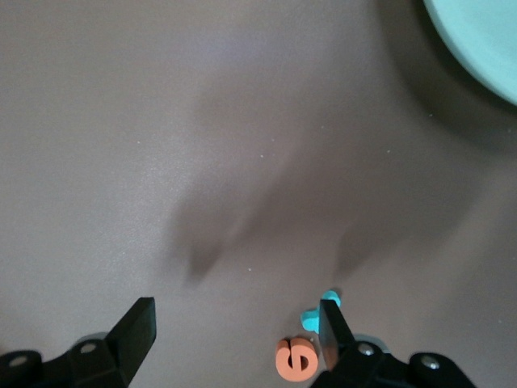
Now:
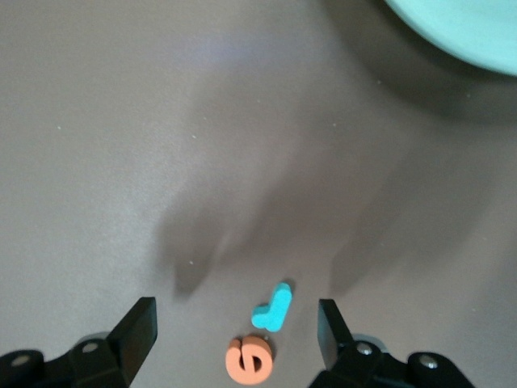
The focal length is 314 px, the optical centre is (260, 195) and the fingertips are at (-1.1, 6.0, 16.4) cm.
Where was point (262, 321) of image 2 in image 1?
[313, 324]
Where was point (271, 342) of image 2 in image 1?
[315, 343]
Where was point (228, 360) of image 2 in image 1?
[277, 359]
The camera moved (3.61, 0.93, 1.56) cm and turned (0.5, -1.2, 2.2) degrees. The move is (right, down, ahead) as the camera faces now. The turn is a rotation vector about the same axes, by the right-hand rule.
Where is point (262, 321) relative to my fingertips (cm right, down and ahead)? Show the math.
In image 1: (313, 324)
Lens distortion: small
With the camera's turn undone = (313, 324) rotated by (-0.5, 1.2, -2.2) degrees = (325, 325)
Parallax in x = 325 - 262 = 63 px
Pixels from centre = 325 - 260 = 65 px
Depth = (focal length × move right - pixels from centre × move ahead) / parallax = (314 × 3.61 - 65 × 1.56) / 63 = (1133.54 - 101.4) / 63 = 1032.14 / 63 = 16.4 cm
Right of the camera = (x - centre x) × depth / focal length = (262 - 260) × 16.4 / 314 = 0.1 cm
Down from the camera = (y - centre y) × depth / focal length = (321 - 195) × 16.4 / 314 = 6.6 cm
Offset = (right, down, depth) - fingertips = (0.1, 6.6, 16.4) - (-1.1, 6.0, 16.4) = (1.2, 0.6, 0.0) cm
Between the fingers? yes
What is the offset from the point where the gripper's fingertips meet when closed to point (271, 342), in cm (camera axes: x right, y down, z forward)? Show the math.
In image 1: (315, 343)
Lens distortion: small
With the camera's turn undone = (315, 343) rotated by (-0.5, 1.2, -2.2) degrees = (328, 345)
Parallax in x = 328 - 271 = 57 px
Pixels from centre = 328 - 260 = 68 px
Depth = (focal length × move right - pixels from centre × move ahead) / parallax = (314 × 3.61 - 68 × 1.56) / 57 = (1133.54 - 106.08) / 57 = 1027.46 / 57 = 18.0 cm
Right of the camera = (x - centre x) × depth / focal length = (271 - 260) × 18.0 / 314 = 0.6 cm
Down from the camera = (y - centre y) × depth / focal length = (342 - 195) × 18.0 / 314 = 8.4 cm
Offset = (right, down, depth) - fingertips = (0.6, 8.4, 18.0) - (-1.1, 6.0, 16.4) = (1.7, 2.4, 1.6) cm
Between the fingers? no
